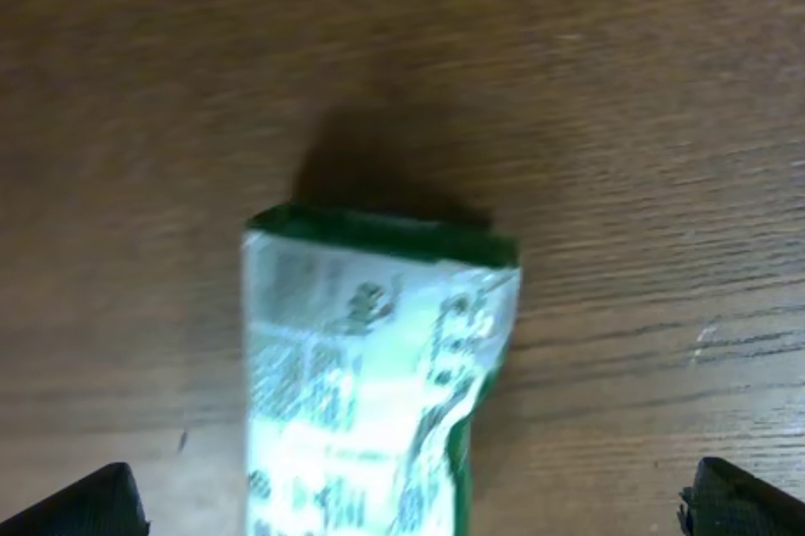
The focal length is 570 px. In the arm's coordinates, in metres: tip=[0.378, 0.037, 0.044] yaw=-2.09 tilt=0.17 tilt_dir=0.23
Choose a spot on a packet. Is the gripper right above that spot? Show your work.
Packet: at (375, 403)
Going straight down, the gripper lands at: (427, 419)
Error right in the picture ≈ -0.011 m
Error up in the picture ≈ 0.003 m
Picture right, in the arm's axes = (cos(yaw), sin(yaw)) = (cos(-2.09), sin(-2.09)) = (-0.496, -0.868)
Picture up, in the arm's axes = (-sin(yaw), cos(yaw)) = (0.868, -0.496)
Move = error right * picture right + error up * picture up = -0.011 * (-0.496, -0.868) + 0.003 * (0.868, -0.496) = (0.008, 0.008) m
Goal = tip + move = (0.378, 0.037) + (0.008, 0.008) = (0.386, 0.045) m
Distance to move = sqrt(0.008^2 + 0.008^2) = 0.011 m
Lined up (within 0.02 m)? 0.011 < 0.02, so yes
